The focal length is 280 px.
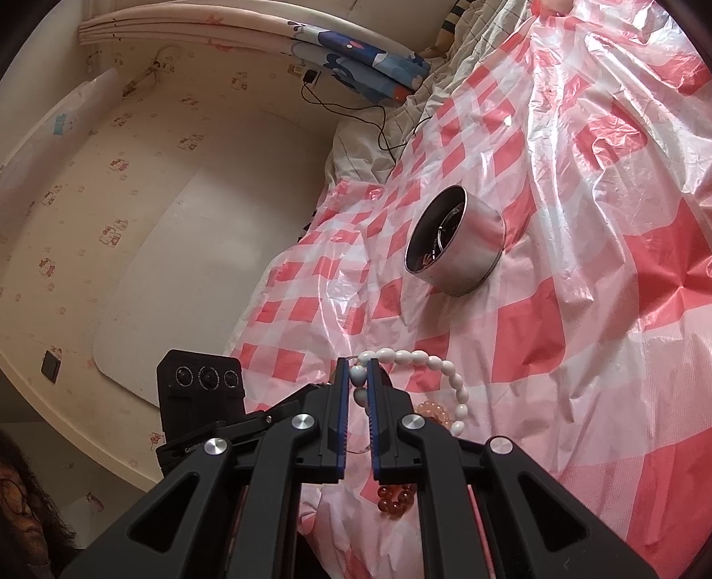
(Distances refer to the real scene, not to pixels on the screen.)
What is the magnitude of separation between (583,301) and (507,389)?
0.069m

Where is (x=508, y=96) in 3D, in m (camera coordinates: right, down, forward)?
(0.214, -0.276, 0.284)

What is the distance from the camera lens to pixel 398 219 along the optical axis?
48.5 cm

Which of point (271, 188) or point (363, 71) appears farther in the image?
point (271, 188)

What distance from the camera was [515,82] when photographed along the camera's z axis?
0.271m

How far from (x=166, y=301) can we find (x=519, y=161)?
93.8 centimetres

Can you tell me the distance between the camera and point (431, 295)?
29.9 cm

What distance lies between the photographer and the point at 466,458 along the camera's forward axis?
6.5 cm

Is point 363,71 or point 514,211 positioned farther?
point 363,71

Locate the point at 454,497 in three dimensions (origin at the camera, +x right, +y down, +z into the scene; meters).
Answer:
(0.021, 0.044, 0.045)

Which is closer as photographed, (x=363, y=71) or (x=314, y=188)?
(x=363, y=71)

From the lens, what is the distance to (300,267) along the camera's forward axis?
2.062 ft

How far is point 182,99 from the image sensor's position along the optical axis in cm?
102.4

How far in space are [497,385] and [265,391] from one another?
41.0 centimetres

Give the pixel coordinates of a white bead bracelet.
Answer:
[441,364]

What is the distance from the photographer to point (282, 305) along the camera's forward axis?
56.8cm

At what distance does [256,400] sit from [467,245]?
426 millimetres

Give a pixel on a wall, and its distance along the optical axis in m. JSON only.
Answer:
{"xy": [151, 199], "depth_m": 0.828}

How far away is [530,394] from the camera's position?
0.123m
